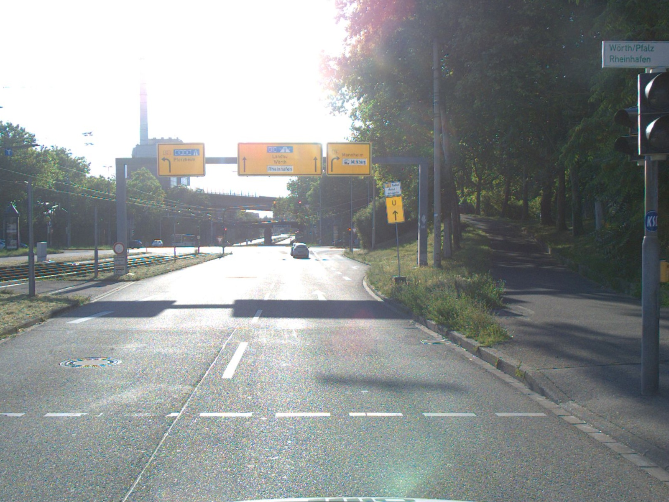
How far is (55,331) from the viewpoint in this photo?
12230mm

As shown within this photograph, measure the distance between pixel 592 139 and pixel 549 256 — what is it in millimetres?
25623

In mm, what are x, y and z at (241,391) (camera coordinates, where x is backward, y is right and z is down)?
(-7126, -988, 1412)

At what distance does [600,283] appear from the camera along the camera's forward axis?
68.5 ft

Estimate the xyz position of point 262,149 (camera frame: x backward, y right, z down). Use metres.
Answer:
(-35.60, -3.80, -5.11)

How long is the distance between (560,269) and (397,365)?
21.7 m

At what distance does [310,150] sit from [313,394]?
96.4ft

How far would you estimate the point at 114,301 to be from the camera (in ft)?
66.0

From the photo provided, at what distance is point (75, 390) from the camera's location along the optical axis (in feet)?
23.5

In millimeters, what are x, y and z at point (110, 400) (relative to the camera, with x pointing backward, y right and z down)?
(-6677, -2222, 1412)

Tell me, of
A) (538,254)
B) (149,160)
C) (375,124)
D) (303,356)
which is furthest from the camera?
(375,124)

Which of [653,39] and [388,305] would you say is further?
[388,305]

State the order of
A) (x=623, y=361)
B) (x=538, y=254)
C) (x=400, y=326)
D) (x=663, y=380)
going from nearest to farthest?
(x=663, y=380), (x=623, y=361), (x=400, y=326), (x=538, y=254)

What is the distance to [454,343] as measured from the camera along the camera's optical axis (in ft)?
36.2

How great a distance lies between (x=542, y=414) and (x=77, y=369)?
5569 mm

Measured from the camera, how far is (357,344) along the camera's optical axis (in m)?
11.0

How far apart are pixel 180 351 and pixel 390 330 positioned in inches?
174

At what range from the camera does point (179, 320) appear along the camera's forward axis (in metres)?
14.2

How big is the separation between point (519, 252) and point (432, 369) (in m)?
35.5

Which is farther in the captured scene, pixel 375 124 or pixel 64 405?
pixel 375 124

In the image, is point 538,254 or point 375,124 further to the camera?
point 375,124

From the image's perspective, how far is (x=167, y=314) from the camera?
50.1ft

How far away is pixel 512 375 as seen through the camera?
8.24 metres
